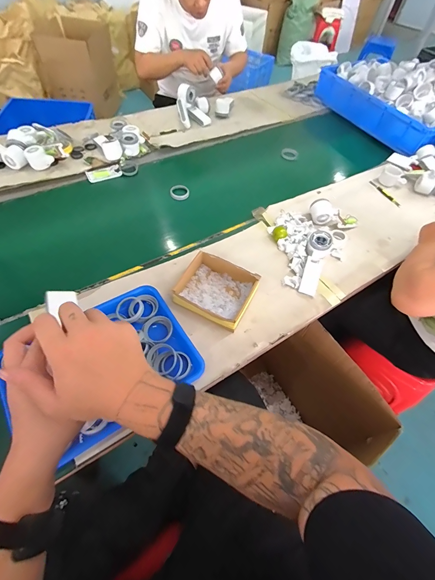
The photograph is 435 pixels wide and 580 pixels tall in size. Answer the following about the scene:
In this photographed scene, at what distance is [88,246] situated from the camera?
1.045 meters

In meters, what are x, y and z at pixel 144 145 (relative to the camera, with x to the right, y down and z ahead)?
(-0.266, -0.523, 1.017)

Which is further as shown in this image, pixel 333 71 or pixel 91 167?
pixel 333 71

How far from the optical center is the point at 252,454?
0.279 meters

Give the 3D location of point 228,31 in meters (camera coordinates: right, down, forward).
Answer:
(0.055, -1.356, 1.475)

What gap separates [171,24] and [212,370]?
1693mm

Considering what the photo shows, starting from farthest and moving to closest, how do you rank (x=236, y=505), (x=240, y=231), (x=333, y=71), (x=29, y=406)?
(x=333, y=71)
(x=240, y=231)
(x=236, y=505)
(x=29, y=406)

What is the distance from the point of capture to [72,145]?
102.2cm

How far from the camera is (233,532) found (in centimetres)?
45.7

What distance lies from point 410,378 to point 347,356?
26.1 cm

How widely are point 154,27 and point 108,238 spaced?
113.3 centimetres

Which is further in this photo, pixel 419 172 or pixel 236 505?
pixel 419 172

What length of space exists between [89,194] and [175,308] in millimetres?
572

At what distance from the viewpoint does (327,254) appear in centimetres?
80.2

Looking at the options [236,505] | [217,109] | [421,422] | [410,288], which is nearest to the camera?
[236,505]

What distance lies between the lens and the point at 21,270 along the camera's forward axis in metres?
0.913

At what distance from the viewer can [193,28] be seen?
143.0cm

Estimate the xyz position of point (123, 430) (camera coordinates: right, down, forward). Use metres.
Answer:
(-0.169, 0.253, 0.506)

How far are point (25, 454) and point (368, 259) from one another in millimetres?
857

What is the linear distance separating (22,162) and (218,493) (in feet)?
3.536

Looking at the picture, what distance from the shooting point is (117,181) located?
0.967 metres

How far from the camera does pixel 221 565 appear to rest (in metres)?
0.431

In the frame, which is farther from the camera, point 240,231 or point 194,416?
point 240,231
